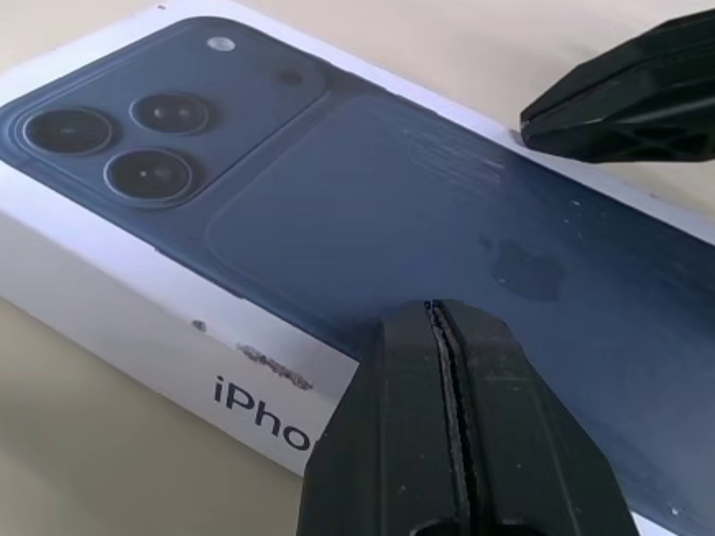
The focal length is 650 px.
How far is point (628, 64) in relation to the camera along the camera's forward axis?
0.466 feet

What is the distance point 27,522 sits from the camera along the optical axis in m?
0.108

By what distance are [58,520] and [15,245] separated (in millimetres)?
47

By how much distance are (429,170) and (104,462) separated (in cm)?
8.7

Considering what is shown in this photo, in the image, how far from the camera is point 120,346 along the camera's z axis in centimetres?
11.7

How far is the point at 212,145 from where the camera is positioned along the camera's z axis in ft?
0.430

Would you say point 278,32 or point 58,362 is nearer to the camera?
point 58,362

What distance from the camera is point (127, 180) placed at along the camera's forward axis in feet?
0.391

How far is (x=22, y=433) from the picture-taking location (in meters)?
0.117

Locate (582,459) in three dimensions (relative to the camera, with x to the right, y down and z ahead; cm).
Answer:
(2.3, 1.9, 6.4)

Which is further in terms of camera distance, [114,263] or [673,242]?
[673,242]

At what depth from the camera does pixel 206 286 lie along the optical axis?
0.345 ft

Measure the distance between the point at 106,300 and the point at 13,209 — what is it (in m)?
0.022

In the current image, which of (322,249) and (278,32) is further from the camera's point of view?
(278,32)

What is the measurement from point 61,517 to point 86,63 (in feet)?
0.308

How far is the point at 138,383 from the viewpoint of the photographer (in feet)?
0.414

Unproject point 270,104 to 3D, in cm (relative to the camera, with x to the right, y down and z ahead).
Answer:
(-1.9, -3.7, 14.7)

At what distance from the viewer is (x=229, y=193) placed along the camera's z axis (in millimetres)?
122

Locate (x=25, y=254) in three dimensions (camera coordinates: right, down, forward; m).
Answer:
(-0.058, -0.002, 0.115)

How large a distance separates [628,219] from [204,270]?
9.5 centimetres
